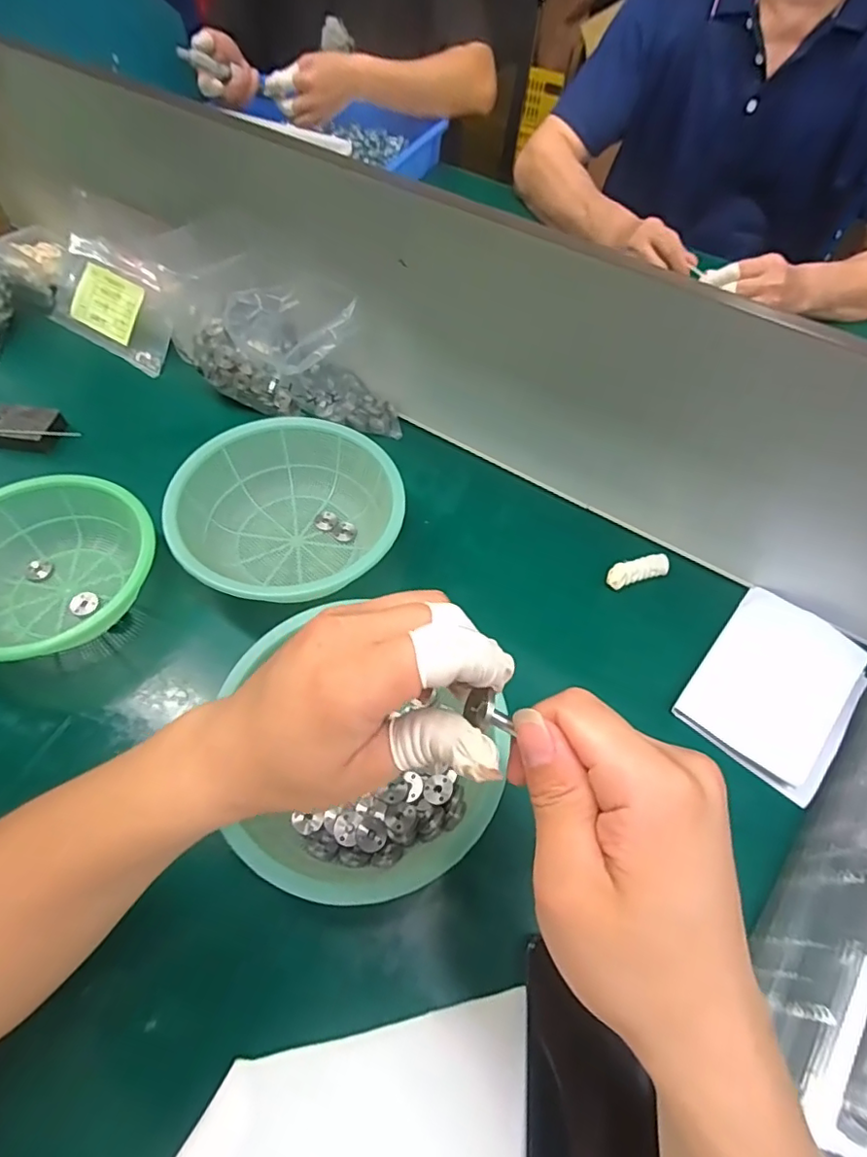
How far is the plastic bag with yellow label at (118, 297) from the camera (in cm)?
63.1
